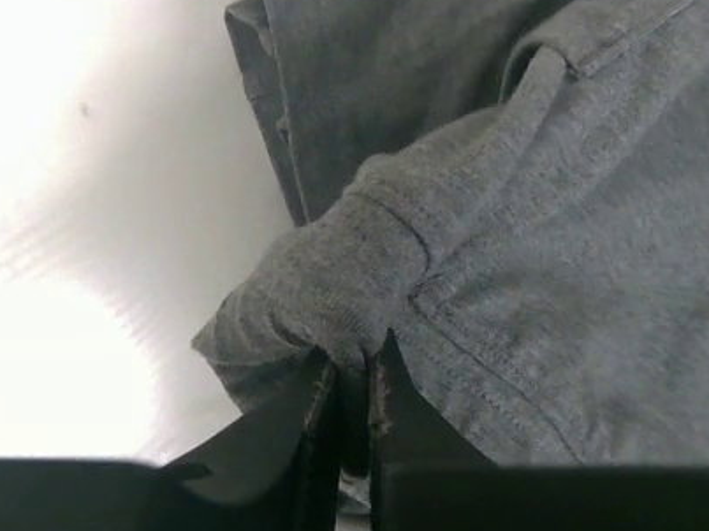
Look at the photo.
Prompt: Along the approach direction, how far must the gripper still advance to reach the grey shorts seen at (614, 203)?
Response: Ignoring sideways offset, the grey shorts seen at (614, 203) is ahead of the fingertips along the approach axis by 7.1 centimeters.

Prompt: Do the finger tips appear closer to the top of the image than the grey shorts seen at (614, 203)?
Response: No.

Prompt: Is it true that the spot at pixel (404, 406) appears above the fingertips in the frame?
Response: No.

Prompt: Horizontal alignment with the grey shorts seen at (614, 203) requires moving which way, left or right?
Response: To line up with the grey shorts seen at (614, 203), the gripper must shift right.

